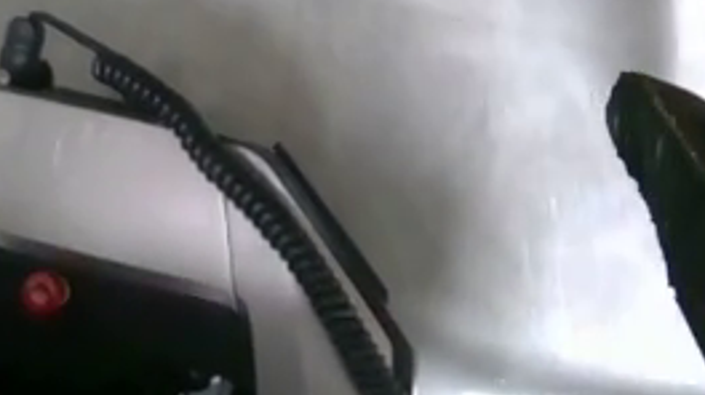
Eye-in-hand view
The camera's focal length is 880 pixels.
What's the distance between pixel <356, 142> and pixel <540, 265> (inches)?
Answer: The distance is about 7.4 in.
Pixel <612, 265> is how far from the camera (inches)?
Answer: Somewhere near 31.0 in.
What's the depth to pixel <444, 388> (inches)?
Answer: The depth is 31.6 in.
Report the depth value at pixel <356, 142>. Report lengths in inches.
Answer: The depth is 30.8 in.
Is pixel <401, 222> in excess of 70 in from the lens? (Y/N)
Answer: N
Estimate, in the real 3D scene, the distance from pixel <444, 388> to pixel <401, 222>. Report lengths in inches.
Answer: 5.9 in
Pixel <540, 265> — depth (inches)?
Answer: Depth: 31.1 in.
